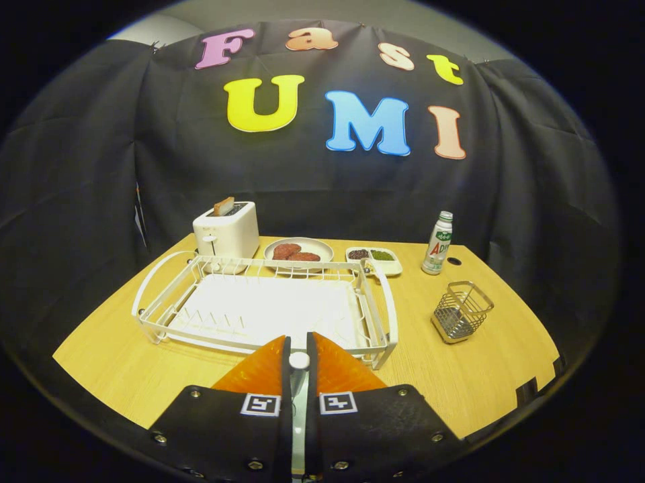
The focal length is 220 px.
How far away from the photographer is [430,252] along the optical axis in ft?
1.923

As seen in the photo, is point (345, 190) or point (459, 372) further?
point (345, 190)

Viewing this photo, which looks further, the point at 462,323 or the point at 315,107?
the point at 315,107

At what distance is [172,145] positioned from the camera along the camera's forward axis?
0.675 meters

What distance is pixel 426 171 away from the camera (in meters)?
0.846

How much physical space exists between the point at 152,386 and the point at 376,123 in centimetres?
110.7

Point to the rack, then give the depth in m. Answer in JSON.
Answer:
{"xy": [269, 305], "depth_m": 0.434}

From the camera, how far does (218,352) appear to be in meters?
0.300

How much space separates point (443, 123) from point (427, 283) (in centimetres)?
82.8

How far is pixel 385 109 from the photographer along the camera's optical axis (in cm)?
73.3

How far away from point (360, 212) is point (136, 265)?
1046 mm

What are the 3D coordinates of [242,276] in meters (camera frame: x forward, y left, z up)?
(0.525, 0.203, -0.102)

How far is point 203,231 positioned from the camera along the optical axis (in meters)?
0.480

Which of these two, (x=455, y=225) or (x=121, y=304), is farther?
(x=455, y=225)

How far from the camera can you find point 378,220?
922 millimetres

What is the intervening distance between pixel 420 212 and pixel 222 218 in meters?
0.803

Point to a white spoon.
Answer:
[299, 389]

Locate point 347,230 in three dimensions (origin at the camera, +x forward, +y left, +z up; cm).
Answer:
(92.8, -10.5, 5.4)

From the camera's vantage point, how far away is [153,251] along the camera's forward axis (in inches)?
32.43
